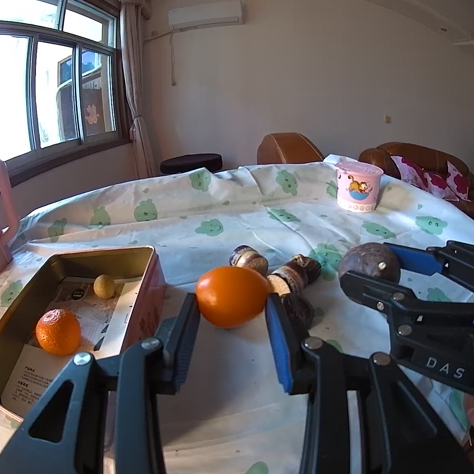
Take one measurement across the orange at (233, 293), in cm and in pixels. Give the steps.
Real size ≈ 3.0 cm
Edge pixels: (226, 266), (241, 324)
Apparent size = √((241 - 226)² + (324 - 266)²) = 60 px
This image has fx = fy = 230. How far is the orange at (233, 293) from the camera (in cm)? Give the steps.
Distance from the camera = focal length · real size / apparent size = 230 · 3.0 / 60 = 11.5 cm
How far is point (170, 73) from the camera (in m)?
1.956
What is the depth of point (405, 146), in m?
1.935
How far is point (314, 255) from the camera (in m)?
0.272
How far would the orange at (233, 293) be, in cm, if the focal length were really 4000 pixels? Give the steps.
Distance from the camera = focal length · real size / apparent size = 4000 · 3.0 / 60 = 200.0 cm
